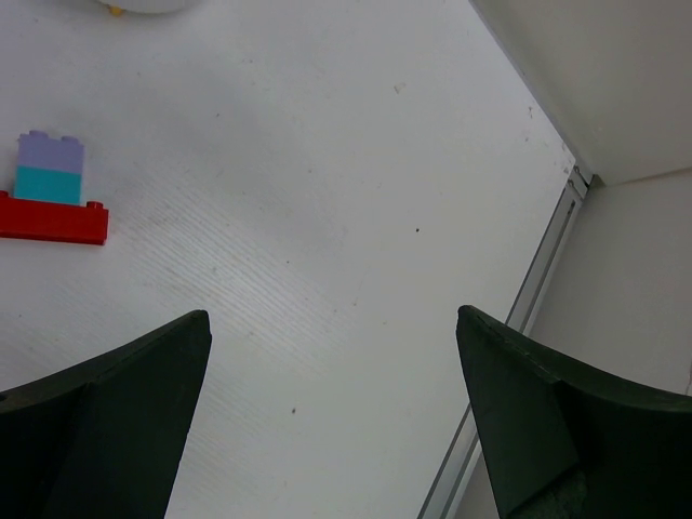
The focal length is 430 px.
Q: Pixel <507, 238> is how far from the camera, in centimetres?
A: The camera is 51.1 centimetres from pixel <507, 238>.
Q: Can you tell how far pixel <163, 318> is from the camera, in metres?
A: About 0.302 metres from the camera.
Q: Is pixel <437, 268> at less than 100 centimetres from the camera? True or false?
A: True
